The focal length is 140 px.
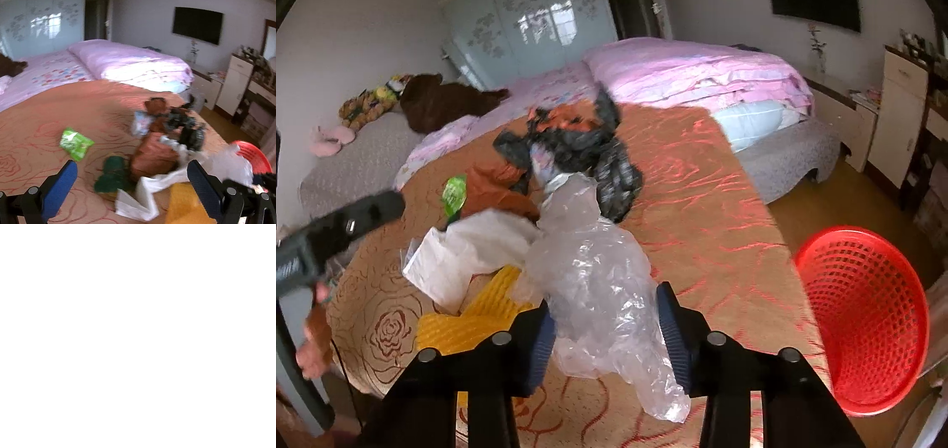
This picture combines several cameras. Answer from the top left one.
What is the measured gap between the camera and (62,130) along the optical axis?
26.0 centimetres

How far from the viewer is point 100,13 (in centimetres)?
307.3

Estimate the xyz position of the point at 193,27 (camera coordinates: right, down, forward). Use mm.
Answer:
(872, -1323, 1770)

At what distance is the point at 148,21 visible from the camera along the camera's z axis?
252.7 centimetres

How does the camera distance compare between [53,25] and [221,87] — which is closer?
[221,87]

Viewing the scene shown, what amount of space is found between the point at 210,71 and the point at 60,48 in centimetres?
326.4

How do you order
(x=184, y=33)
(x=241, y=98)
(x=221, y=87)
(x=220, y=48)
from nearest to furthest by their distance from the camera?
(x=241, y=98) < (x=221, y=87) < (x=220, y=48) < (x=184, y=33)

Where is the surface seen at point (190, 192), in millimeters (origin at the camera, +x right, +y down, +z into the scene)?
(76, 110, 162)

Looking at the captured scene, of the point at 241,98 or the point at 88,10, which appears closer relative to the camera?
the point at 241,98

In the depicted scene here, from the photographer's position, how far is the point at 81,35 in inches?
116.56

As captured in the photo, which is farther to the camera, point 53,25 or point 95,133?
point 53,25

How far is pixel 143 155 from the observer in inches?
6.86

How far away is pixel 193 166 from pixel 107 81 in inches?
18.83

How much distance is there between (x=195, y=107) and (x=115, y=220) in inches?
51.49

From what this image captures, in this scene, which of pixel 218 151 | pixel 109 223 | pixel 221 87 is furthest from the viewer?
pixel 221 87

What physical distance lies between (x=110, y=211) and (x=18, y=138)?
0.24 m

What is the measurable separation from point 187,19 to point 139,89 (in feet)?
6.79

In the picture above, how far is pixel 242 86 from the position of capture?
47.66 inches

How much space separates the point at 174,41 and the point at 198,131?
8.000 ft

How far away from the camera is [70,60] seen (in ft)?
4.16

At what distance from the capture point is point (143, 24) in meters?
2.66

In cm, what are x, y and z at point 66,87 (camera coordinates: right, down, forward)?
(-25.4, -9.2, 45.1)

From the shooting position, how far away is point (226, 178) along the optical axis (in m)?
0.14
